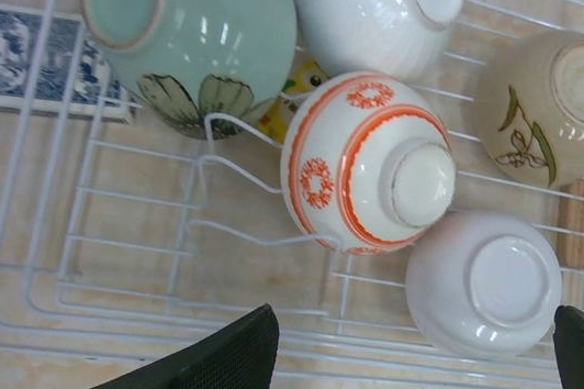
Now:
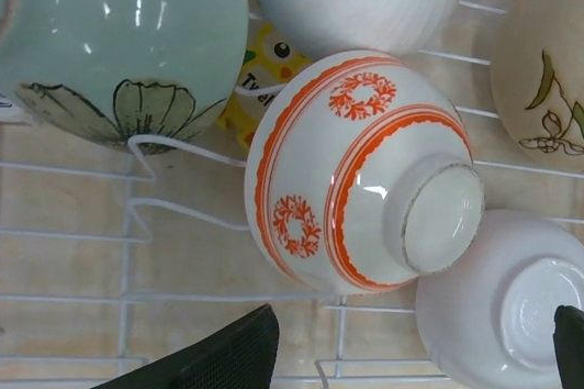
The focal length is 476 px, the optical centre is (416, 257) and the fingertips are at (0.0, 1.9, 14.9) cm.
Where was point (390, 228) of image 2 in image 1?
[384, 185]
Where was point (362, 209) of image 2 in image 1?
[365, 170]
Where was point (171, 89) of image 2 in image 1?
[239, 85]
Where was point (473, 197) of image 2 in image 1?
[447, 169]
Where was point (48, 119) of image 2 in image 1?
[153, 103]
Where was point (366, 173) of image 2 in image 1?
[368, 144]
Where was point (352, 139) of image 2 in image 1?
[361, 120]
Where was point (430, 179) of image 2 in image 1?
[414, 150]
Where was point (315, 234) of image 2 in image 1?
[329, 187]
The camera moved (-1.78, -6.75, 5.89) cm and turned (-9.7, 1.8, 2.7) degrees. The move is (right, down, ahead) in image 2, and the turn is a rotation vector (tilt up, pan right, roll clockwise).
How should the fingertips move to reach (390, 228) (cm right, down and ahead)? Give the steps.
In image 1: (384, 185)
Lens distortion: small
With the camera's turn undone = (384, 185) rotated by (9.7, -1.8, -2.7) degrees = (362, 101)
Shift in y = 101 − 228 = -127 px
Pixels from centre = 101 − 257 = -156 px
Depth = (focal length × move down − pixels from centre × move ahead) / shift = (476 × (-6.75) − (-156) × 5.89) / (-127) = (-3213 − (-918.84)) / (-127) = -2294.16 / (-127) = 18.1 cm
Right of the camera = (x − centre x) × depth / focal length = (390 − 416) × 18.1 / 476 = -1.0 cm
Down from the camera = (y − centre y) × depth / focal length = (228 − 257) × 18.1 / 476 = -1.1 cm
From the fingertips = (right, down, depth) − fingertips = (-1.0, -1.1, 18.1) − (0.0, 1.9, 14.9) = (-1.0, -3.0, 3.2) cm
If I closed now, would that point be between the fingertips? no
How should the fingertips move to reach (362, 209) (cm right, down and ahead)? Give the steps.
In image 1: (365, 170)
Lens distortion: small
With the camera's turn undone = (365, 170) rotated by (9.7, -1.8, -2.7) degrees = (341, 86)
Shift in y = 86 − 209 = -123 px
Pixels from centre = 86 − 257 = -171 px
Depth = (focal length × move down − pixels from centre × move ahead) / shift = (476 × (-6.75) − (-171) × 5.89) / (-123) = (-3213 − (-1007.19)) / (-123) = -2205.81 / (-123) = 17.9 cm
Right of the camera = (x − centre x) × depth / focal length = (362 − 416) × 17.9 / 476 = -2.0 cm
Down from the camera = (y − centre y) × depth / focal length = (209 − 257) × 17.9 / 476 = -1.8 cm
From the fingertips = (right, down, depth) − fingertips = (-2.0, -1.8, 17.9) − (0.0, 1.9, 14.9) = (-2.0, -3.7, 3.0) cm
If I closed now, would that point be between the fingertips? no
